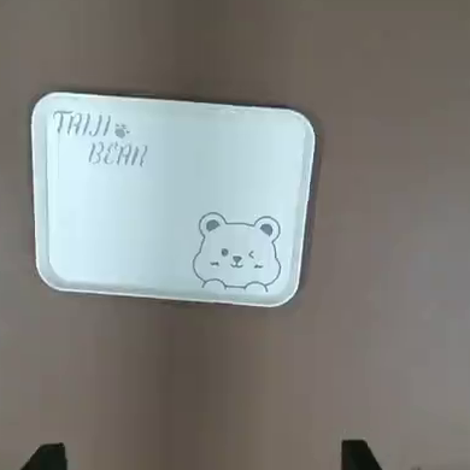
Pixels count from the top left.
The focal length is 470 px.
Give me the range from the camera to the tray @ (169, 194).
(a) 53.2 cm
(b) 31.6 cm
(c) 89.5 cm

a

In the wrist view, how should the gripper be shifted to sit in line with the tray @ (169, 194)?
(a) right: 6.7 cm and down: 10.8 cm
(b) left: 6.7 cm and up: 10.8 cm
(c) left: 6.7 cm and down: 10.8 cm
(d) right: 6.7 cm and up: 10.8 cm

b

